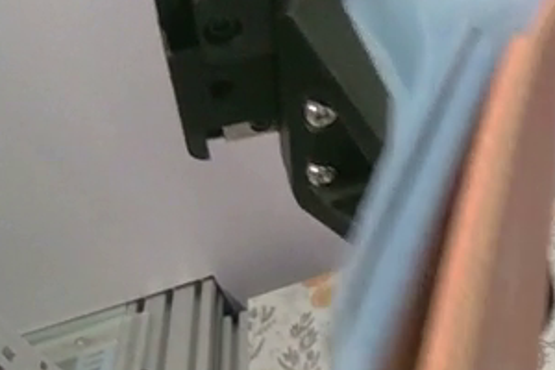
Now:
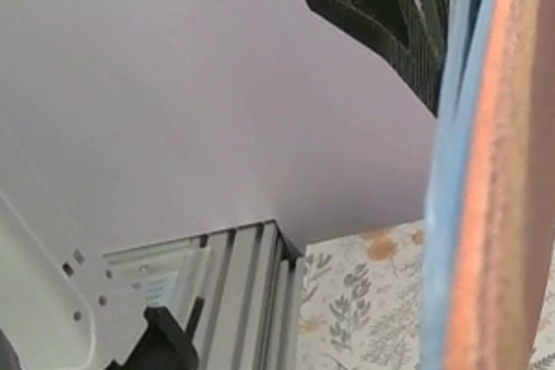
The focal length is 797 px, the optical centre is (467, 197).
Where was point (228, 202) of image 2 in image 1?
[162, 263]
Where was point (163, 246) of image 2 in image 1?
[98, 315]
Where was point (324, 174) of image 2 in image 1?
[259, 225]
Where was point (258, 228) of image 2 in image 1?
[196, 286]
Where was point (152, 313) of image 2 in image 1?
out of view
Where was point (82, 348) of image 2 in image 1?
out of view
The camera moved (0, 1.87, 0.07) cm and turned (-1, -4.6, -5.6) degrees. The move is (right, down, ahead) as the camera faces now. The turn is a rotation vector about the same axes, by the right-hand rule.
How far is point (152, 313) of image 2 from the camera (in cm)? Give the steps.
Match in image 1: out of view, so can't triangulate
Depth ≈ 49.2 cm
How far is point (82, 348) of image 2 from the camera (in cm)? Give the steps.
Match in image 1: out of view, so can't triangulate
Depth ≈ 43.8 cm
